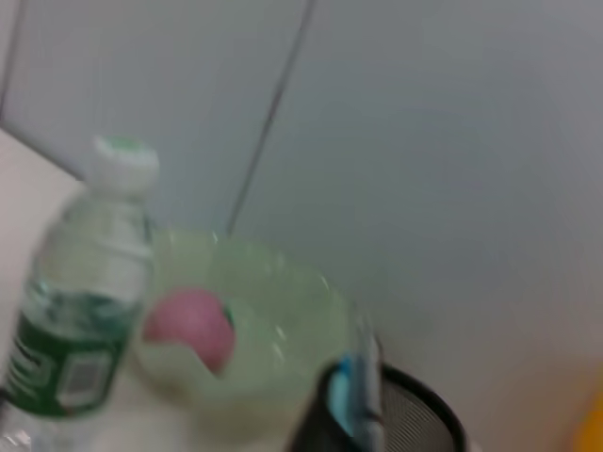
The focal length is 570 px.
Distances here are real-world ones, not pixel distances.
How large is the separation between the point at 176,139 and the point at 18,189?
163 mm

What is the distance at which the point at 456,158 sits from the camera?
44.5 cm

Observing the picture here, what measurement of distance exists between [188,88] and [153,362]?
0.301m

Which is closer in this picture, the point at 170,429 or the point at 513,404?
the point at 170,429

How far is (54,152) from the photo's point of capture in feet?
2.263

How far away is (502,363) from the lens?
0.450 meters

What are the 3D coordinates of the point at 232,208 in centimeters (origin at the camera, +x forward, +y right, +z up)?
(56.2, -7.5, 1.9)

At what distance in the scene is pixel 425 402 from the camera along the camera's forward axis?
0.304m

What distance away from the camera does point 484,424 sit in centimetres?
45.9

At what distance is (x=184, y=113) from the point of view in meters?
0.580

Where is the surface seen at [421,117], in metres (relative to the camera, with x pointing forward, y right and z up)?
(0.455, 0.090, 0.088)

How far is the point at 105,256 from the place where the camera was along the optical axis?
0.279 metres

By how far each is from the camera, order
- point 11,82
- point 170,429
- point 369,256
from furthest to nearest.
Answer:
point 11,82 > point 369,256 > point 170,429

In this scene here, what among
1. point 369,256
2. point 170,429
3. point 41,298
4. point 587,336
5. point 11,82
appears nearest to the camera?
point 41,298

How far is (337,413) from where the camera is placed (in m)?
0.257

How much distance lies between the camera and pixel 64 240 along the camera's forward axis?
0.274m

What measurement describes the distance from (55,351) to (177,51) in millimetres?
377

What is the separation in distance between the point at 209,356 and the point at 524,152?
0.269 m

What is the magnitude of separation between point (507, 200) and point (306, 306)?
18.5 centimetres

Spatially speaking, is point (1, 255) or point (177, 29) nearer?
point (1, 255)

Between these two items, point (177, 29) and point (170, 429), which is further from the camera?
point (177, 29)

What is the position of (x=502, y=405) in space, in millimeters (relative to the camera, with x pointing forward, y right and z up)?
(454, 154, -141)

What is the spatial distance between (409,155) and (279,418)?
0.744 ft
